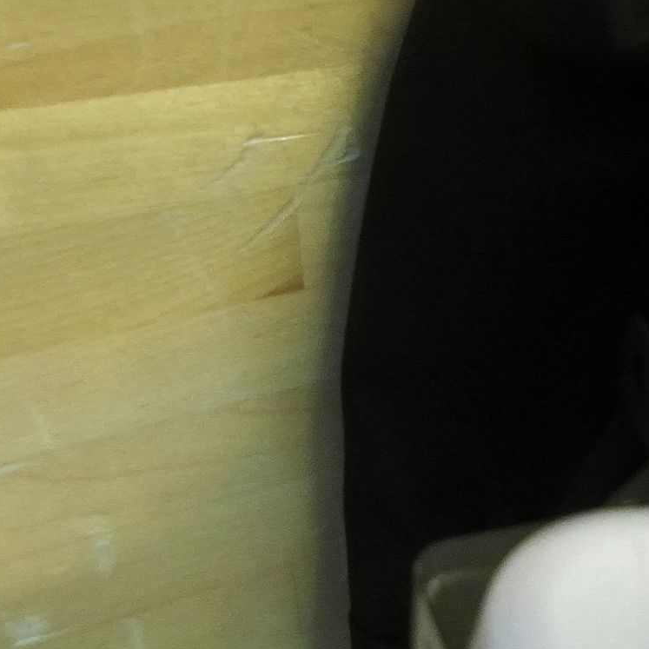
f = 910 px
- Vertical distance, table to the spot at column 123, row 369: 0.0 cm
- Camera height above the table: 21.2 cm
